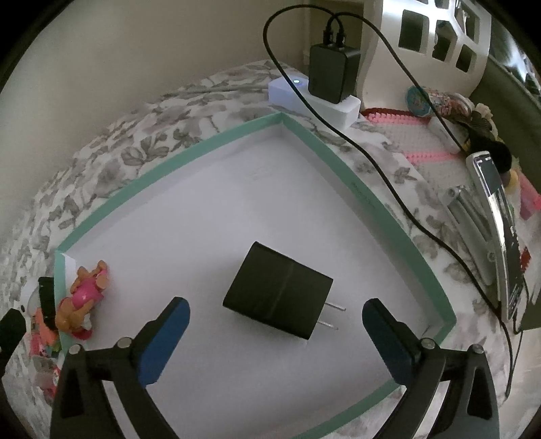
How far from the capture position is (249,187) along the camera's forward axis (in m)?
0.173

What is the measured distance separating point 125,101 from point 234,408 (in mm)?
544

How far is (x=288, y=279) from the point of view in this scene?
0.113 m

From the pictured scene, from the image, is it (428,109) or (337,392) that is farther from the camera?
(428,109)

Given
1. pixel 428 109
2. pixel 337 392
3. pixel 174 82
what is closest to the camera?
pixel 337 392

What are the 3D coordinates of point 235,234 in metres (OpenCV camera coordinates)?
(-0.029, -0.003, 0.156)

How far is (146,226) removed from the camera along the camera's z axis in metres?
0.165

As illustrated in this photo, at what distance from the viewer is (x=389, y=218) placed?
12.9 centimetres

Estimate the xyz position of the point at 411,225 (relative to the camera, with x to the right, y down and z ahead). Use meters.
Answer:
(0.119, -0.011, 0.153)

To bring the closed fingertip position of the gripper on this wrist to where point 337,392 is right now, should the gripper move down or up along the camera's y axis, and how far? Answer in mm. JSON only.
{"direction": "down", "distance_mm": 65}

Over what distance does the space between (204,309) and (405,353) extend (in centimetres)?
12.5

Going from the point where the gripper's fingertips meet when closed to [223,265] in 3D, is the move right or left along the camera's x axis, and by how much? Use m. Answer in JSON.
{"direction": "left", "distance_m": 0.038}

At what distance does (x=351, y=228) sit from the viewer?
15.2 cm

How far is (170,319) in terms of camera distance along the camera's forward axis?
0.082 m

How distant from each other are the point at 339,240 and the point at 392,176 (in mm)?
97

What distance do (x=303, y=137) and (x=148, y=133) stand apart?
0.231m

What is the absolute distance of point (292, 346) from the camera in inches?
4.75

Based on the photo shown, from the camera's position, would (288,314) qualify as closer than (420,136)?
Yes

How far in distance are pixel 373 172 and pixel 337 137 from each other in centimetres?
5.8

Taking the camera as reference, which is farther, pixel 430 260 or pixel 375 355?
pixel 430 260

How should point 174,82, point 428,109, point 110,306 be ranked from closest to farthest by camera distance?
point 110,306 → point 428,109 → point 174,82

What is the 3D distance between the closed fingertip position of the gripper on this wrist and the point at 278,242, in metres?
0.040

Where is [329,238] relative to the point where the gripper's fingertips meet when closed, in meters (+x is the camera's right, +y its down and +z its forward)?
(0.039, -0.036, 0.021)

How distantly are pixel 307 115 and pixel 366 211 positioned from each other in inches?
5.90

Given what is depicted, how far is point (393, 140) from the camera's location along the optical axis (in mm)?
210

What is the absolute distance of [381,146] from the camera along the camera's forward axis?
0.195 m

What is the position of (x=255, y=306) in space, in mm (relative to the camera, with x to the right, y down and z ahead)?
(-10, 36, 107)
